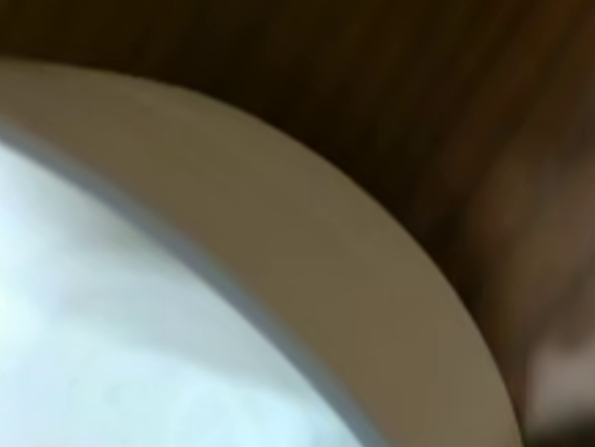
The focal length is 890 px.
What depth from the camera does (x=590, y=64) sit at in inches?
3.74

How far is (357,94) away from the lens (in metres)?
0.10

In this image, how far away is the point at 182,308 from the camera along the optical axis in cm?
12.1

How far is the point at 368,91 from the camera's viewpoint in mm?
105

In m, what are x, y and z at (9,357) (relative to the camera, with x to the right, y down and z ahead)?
(-0.037, 0.018, 0.132)

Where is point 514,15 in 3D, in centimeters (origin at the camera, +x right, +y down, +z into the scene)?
(2.4, -2.3, 9.6)

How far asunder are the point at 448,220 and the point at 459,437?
3.2 centimetres

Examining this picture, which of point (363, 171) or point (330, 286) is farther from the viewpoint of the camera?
point (363, 171)

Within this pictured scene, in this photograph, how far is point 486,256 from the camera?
4.22 inches

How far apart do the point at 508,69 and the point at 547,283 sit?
0.03 meters

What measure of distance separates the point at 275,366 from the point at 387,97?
0.04m

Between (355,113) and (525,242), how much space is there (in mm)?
25

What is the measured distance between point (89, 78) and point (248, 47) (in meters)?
0.02

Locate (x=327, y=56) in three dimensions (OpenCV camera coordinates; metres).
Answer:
(0.004, -0.019, 0.105)

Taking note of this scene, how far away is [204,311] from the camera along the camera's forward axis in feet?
0.39

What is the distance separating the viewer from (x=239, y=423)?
124 mm

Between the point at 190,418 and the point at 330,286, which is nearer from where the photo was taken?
the point at 330,286

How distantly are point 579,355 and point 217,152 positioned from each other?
0.169 feet

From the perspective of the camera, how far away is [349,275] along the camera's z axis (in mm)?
86

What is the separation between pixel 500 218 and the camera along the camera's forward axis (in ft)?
0.34
